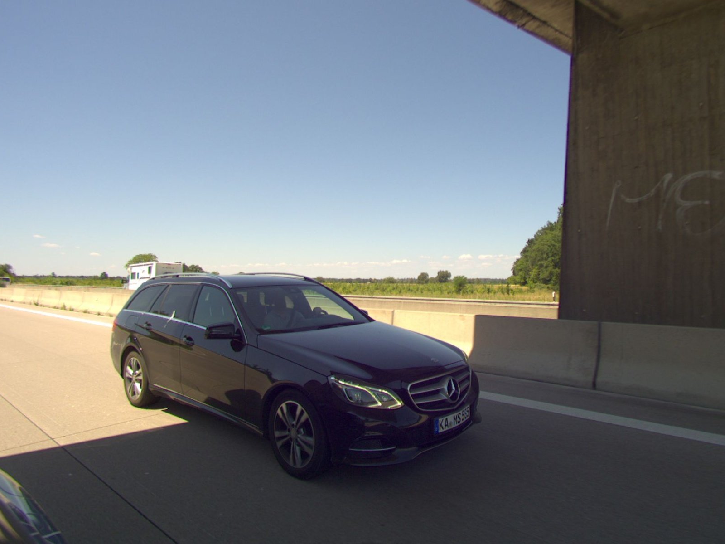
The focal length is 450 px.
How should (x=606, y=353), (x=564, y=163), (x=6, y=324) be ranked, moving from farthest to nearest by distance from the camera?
(x=6, y=324) > (x=564, y=163) > (x=606, y=353)

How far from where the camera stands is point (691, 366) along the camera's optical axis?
515cm

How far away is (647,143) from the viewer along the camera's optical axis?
245 inches

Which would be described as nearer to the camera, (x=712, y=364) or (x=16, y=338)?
(x=712, y=364)

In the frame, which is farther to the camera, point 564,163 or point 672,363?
point 564,163

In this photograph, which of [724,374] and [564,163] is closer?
[724,374]

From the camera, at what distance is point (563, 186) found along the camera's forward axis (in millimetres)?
6915

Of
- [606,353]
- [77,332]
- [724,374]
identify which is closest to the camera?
[724,374]

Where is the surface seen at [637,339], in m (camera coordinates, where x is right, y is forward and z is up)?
(3.44, 5.56, -0.82)

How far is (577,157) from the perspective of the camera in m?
6.81

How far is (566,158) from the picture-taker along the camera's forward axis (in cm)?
689

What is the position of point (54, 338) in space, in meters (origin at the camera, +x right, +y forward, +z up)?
(-7.61, 11.37, -1.60)

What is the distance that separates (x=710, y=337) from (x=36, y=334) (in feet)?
48.2

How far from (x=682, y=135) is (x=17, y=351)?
484 inches

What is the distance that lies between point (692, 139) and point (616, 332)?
2658 millimetres

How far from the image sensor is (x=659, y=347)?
17.7 ft

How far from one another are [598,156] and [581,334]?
261cm

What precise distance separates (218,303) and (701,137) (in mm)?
7055

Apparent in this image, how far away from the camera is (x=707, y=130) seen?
225 inches

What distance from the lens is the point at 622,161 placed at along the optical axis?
21.0 feet

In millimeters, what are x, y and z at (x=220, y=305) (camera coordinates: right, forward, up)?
(-2151, 6946, -496)

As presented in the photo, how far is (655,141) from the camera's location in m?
6.12

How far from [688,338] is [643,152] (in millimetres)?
2596
